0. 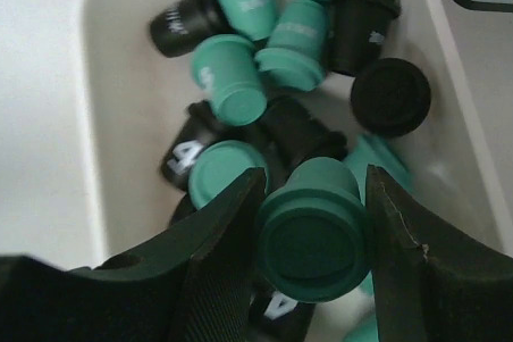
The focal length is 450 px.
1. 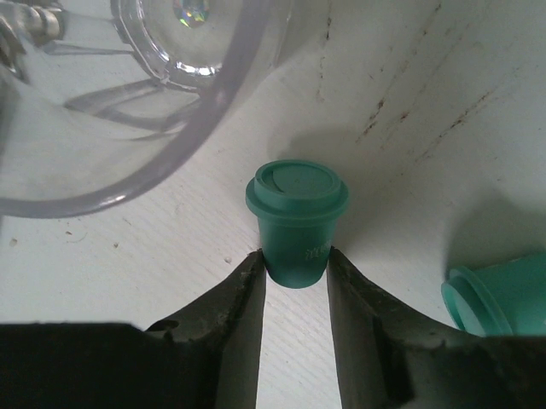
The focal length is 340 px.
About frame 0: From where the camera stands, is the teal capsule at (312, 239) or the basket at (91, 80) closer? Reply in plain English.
Pretty sure it's the teal capsule.
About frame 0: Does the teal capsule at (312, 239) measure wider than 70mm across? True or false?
False.
